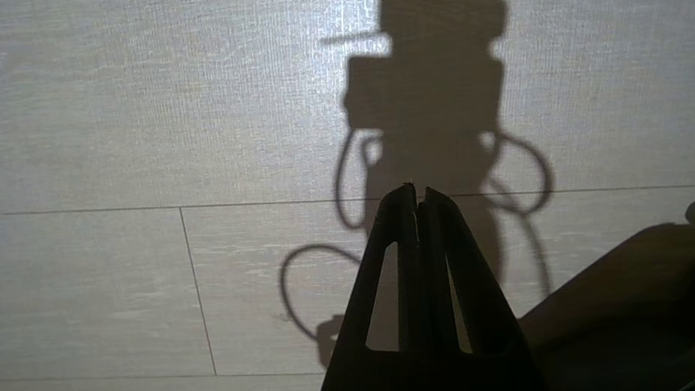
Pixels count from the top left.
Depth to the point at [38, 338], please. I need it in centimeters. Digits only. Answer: 53.8
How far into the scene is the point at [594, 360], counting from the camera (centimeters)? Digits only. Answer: 42.2
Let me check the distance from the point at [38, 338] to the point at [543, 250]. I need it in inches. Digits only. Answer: 21.2
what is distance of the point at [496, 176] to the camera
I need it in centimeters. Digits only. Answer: 44.4
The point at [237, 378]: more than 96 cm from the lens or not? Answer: nope
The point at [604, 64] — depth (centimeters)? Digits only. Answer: 40.6
